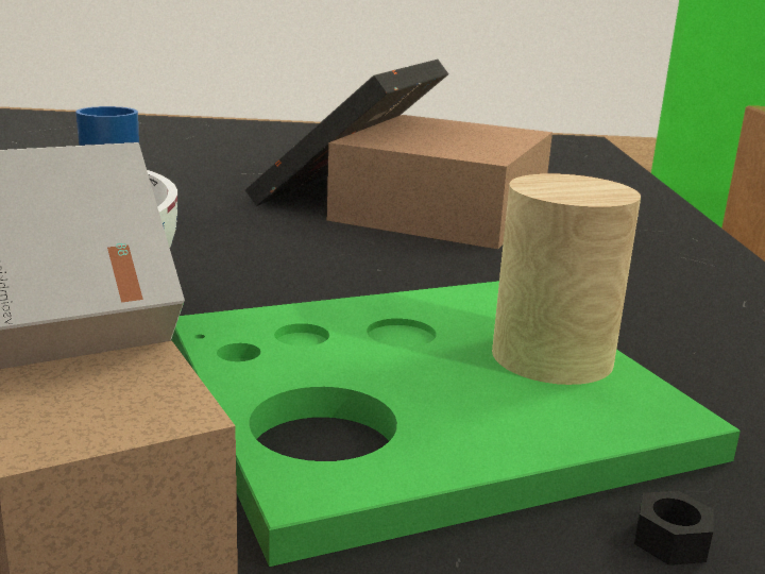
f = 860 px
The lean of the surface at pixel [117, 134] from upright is 1 deg.
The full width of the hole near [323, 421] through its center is 0.047 metres.
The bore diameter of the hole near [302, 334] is 0.021 metres.
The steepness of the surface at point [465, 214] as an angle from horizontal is 90 deg.
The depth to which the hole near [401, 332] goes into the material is 0.003 metres.
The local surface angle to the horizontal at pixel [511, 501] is 90 deg.
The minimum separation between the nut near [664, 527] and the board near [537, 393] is 0.017 metres.
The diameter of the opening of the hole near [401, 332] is 0.028 metres.
